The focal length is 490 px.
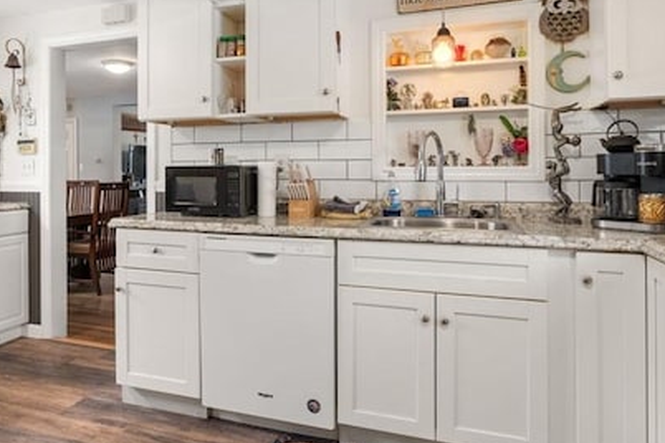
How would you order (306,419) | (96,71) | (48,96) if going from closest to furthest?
(306,419) → (48,96) → (96,71)

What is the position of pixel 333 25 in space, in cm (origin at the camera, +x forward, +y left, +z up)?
(241, 0, 99)

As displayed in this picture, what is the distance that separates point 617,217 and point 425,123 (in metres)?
1.03

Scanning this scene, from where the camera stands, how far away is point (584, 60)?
243 cm

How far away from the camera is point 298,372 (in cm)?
220

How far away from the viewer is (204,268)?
2.28 m

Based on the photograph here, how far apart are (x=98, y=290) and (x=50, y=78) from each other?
7.17 ft

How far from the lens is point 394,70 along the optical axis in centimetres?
266

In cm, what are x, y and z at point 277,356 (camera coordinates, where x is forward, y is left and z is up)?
(222, 25, -58)

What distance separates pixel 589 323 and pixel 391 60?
1572 millimetres

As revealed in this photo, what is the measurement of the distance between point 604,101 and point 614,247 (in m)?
0.75

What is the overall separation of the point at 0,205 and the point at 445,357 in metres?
3.04

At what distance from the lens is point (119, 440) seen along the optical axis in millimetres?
2213

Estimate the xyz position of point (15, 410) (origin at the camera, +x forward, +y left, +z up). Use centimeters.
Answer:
(243, 159, -94)

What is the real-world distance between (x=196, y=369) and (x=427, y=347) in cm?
108

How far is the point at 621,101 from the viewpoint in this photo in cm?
221

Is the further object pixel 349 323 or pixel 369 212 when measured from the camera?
pixel 369 212

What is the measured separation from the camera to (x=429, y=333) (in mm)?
2033

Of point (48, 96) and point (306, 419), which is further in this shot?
point (48, 96)

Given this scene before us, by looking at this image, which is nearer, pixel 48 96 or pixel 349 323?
pixel 349 323

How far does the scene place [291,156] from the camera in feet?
9.26

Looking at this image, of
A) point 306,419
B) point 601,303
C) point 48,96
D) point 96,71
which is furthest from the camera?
point 96,71

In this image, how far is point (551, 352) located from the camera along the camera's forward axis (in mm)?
1945
